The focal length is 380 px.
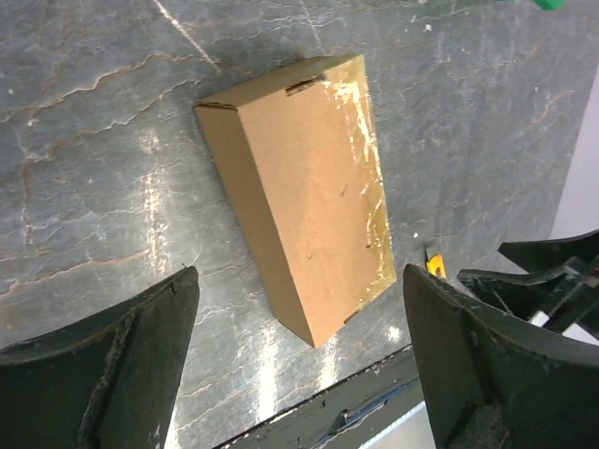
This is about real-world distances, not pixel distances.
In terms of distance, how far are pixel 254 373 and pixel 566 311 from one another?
27.1cm

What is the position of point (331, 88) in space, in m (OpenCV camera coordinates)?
(0.018, -0.078, 0.218)

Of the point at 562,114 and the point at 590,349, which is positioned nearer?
the point at 590,349

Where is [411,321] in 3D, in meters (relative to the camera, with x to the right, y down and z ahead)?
(0.040, 0.035, 0.136)

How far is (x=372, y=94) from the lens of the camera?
1.025ft

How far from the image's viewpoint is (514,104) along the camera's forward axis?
0.476 meters

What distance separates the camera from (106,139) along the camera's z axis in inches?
7.89

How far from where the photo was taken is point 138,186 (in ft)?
0.713

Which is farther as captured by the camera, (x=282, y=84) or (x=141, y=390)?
(x=282, y=84)

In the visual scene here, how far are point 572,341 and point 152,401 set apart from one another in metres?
0.102

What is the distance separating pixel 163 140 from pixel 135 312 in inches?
5.72

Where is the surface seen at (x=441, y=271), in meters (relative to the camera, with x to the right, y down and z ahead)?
(0.173, 0.057, 0.456)

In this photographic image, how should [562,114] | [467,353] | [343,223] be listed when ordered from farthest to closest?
[562,114], [343,223], [467,353]

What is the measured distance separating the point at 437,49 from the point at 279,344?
11.99 inches

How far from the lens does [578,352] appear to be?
0.207 feet

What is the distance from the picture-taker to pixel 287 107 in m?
0.203

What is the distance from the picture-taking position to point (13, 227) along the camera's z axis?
0.608 feet

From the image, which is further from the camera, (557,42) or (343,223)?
(557,42)

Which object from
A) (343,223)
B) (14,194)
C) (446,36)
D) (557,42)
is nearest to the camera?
(14,194)

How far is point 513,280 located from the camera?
1.106 feet

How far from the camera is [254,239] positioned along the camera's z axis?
0.843ft

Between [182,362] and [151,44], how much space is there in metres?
0.164

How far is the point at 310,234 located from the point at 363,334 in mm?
206
